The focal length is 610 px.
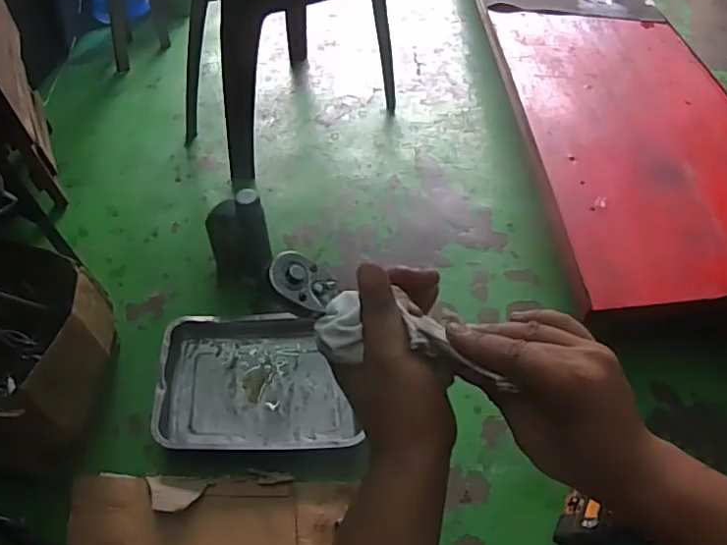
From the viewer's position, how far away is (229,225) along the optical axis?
3.486 feet

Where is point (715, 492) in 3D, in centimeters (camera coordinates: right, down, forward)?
(21.3, 14.8, 32.0)

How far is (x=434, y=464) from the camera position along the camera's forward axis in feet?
1.22

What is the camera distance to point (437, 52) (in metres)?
1.76

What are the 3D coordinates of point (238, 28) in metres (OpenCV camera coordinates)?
(-0.279, -0.500, 1.190)

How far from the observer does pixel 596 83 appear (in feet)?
4.51

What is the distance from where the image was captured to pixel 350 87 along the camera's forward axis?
162.6 centimetres

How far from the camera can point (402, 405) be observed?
366mm

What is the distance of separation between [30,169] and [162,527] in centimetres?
87.9

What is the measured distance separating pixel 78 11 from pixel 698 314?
2142mm

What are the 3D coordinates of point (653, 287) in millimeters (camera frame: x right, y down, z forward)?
(474, 33, 922)

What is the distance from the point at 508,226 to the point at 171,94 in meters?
1.03

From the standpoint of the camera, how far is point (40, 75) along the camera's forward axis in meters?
1.72

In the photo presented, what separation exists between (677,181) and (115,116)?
1.49m

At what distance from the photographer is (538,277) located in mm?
1153

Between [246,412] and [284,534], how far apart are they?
9.19 inches

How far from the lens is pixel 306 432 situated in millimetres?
972
